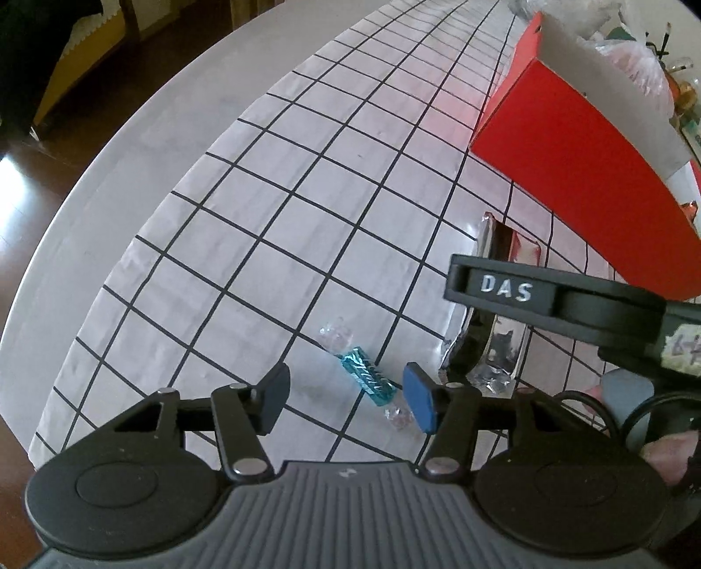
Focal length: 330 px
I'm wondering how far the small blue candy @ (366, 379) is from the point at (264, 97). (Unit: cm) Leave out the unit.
22.5

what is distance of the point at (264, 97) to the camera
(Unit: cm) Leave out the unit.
22.6

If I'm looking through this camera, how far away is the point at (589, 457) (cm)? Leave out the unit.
5.1

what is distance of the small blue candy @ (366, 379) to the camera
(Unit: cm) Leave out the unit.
16.7

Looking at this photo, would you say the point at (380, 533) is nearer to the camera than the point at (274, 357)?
yes

